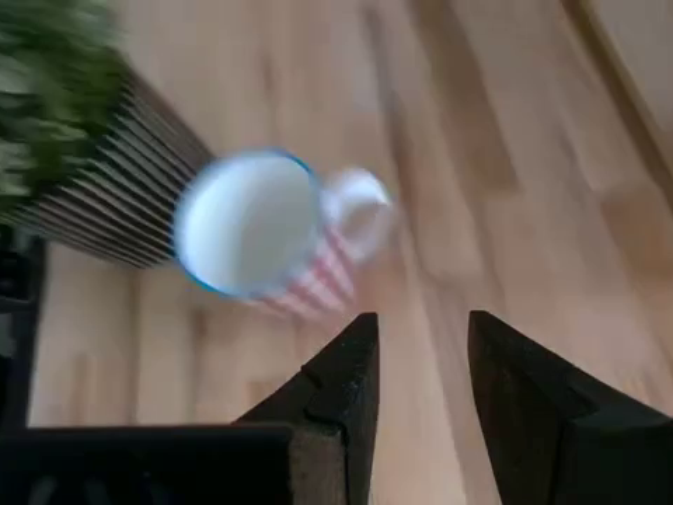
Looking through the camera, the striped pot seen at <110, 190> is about 30.0 cm away.
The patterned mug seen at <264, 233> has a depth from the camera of 28.2 cm.
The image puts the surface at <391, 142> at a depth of 36.2 cm.
